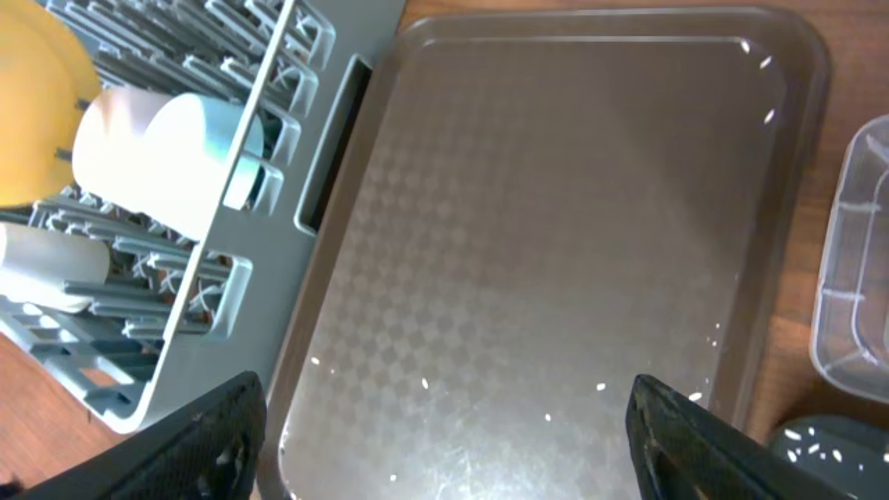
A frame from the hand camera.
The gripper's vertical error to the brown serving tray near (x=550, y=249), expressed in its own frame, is 5cm down.
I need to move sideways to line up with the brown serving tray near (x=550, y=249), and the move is 7cm right.
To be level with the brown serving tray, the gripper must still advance 19cm.
